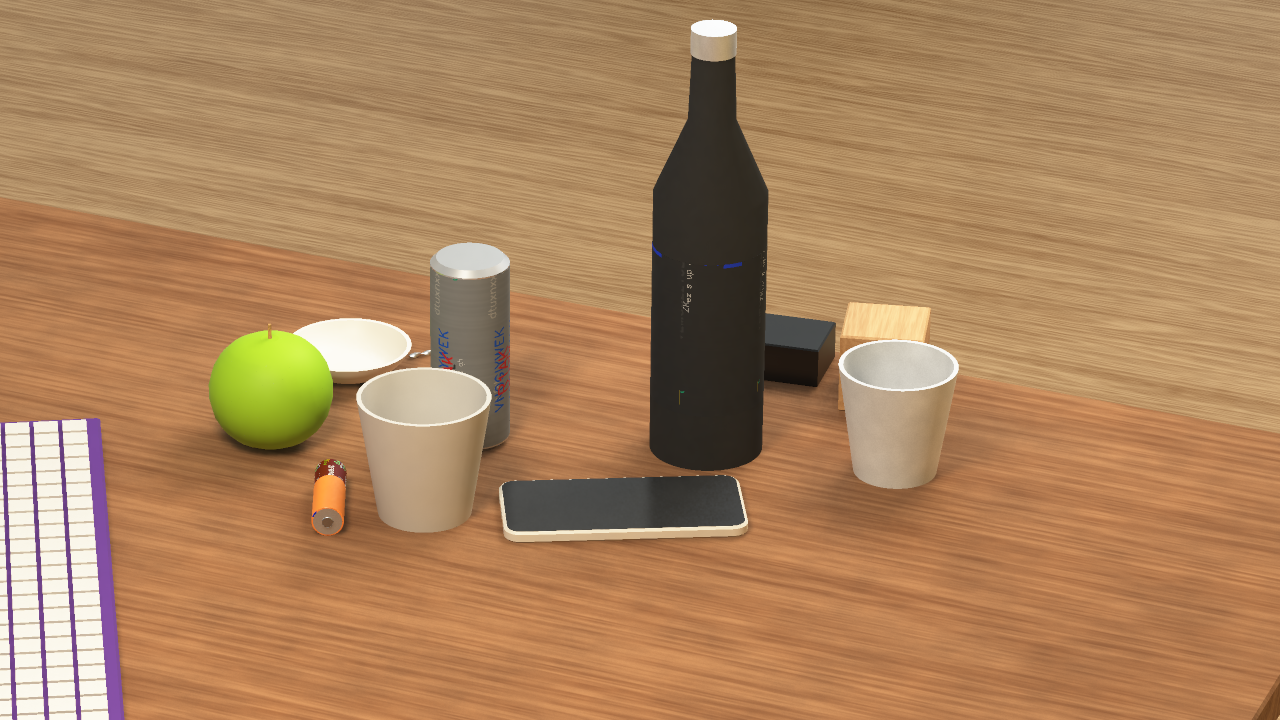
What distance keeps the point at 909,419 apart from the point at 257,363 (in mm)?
432

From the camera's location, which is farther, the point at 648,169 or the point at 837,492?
the point at 648,169

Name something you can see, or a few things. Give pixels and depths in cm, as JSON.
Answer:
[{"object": "battery", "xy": [329, 497], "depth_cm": 324.7}, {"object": "can", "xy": [474, 324], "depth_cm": 331.0}]

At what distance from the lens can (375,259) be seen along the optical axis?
5392 mm

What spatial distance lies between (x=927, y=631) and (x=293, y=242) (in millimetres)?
2379

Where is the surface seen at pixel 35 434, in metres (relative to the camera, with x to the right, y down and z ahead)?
(-0.402, 0.050, 3.334)

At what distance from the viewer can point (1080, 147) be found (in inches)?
224.19

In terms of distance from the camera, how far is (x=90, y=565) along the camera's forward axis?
3.166 metres

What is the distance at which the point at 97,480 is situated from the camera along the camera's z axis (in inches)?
129.14

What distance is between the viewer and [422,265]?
5.379 meters

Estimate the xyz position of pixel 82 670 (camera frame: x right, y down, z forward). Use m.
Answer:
(-0.338, 0.188, 3.043)

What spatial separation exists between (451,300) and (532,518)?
0.161 m

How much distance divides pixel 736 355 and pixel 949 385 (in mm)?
142

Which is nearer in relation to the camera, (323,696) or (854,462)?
(323,696)

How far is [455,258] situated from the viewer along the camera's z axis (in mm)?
3314

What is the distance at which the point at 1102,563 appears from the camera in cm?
322.1

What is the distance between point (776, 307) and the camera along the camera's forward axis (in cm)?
529.2
